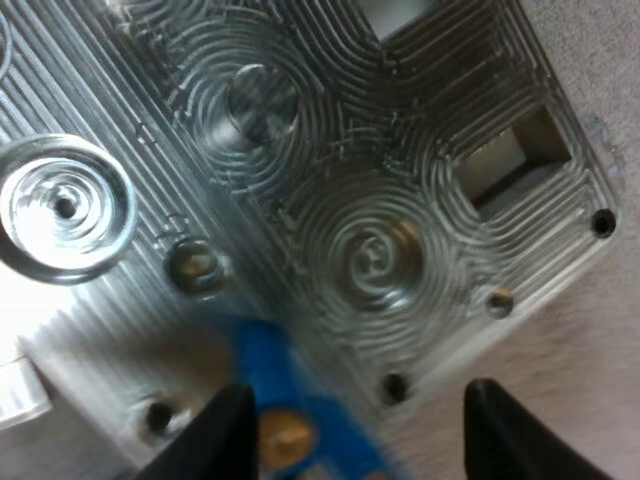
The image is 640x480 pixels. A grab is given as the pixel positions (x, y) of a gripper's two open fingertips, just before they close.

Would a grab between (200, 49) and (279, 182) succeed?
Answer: Yes

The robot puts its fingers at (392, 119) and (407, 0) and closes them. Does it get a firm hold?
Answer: No

